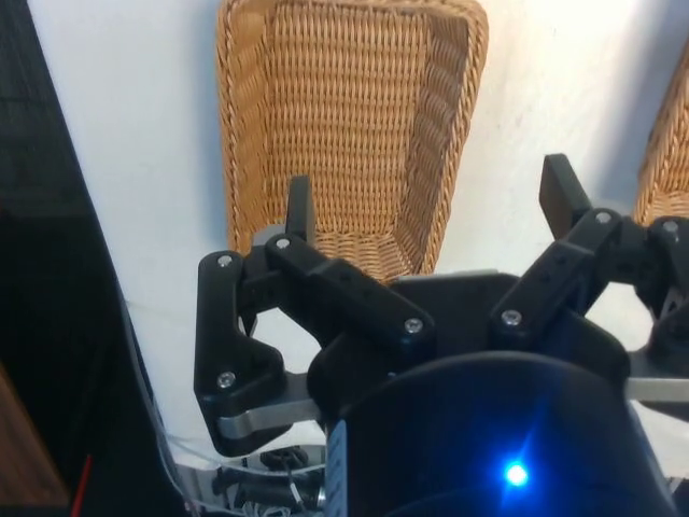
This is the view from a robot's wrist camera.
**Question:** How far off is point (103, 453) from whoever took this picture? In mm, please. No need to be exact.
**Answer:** 1177 millimeters.

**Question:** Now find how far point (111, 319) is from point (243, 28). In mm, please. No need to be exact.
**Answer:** 1146 millimeters.

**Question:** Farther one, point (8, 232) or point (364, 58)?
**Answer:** Point (8, 232).

